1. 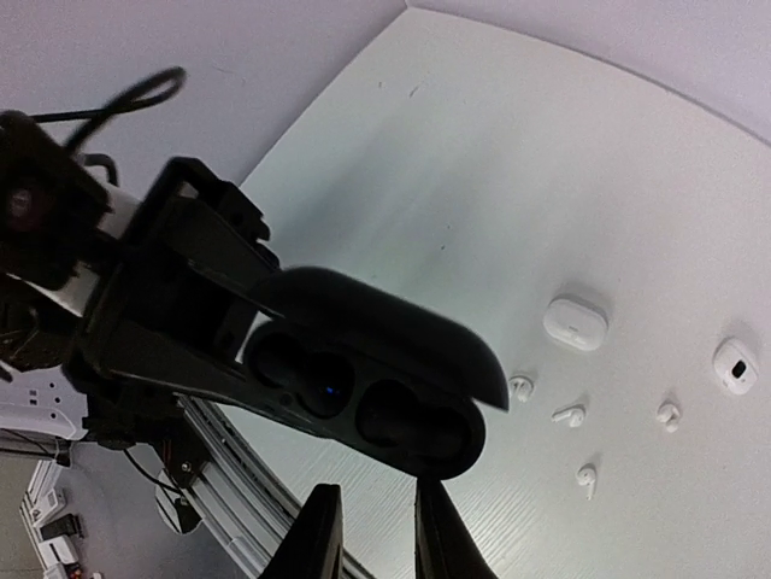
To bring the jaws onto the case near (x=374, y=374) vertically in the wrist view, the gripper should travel 3.1 cm up.
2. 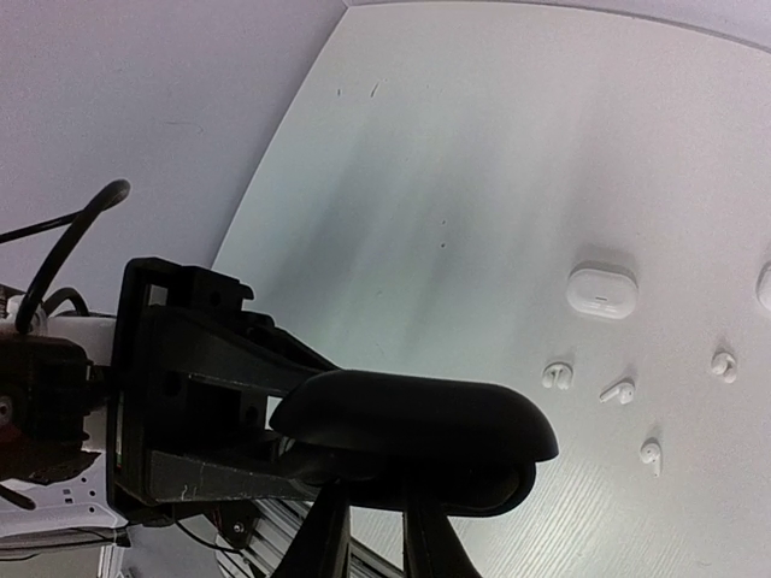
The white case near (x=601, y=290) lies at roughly 32.7 cm from the camera.
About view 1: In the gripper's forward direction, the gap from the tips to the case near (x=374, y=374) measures 1.2 cm.
